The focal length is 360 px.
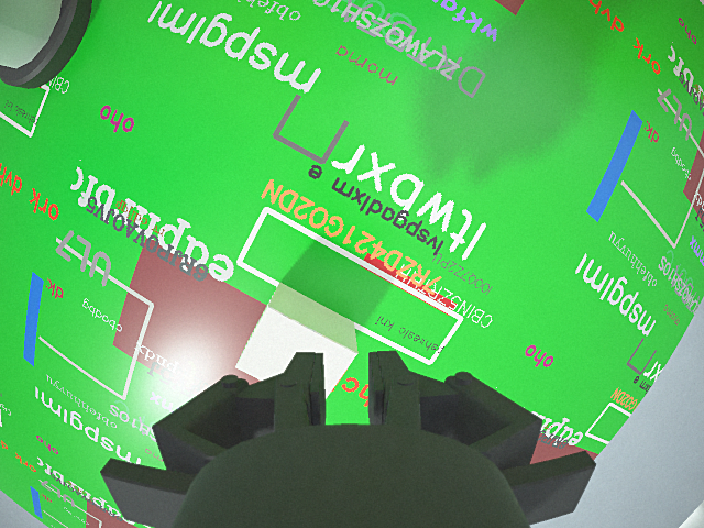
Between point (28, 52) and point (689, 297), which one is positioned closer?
point (28, 52)

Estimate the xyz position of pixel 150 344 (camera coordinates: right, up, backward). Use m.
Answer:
(-0.134, -0.054, -0.208)

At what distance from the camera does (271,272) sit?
0.655 feet

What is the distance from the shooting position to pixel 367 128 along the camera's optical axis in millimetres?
183

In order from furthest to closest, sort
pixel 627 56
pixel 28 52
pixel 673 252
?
pixel 673 252 → pixel 627 56 → pixel 28 52

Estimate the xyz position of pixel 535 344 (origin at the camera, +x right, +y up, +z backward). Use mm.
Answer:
(126, -56, -220)

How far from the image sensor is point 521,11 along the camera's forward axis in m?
0.166

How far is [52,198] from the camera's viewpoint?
0.591ft

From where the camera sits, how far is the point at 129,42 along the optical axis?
160mm

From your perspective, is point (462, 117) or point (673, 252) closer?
point (462, 117)

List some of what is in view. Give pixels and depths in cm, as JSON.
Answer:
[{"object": "block", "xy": [298, 332], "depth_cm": 16.7}]

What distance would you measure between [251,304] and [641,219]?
0.279 m

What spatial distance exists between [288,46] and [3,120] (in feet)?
0.747

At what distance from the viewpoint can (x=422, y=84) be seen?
0.178 m

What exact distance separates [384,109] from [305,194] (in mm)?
63

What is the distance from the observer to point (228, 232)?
0.193 metres

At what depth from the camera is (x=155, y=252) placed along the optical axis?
0.635 ft

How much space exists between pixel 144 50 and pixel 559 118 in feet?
0.844
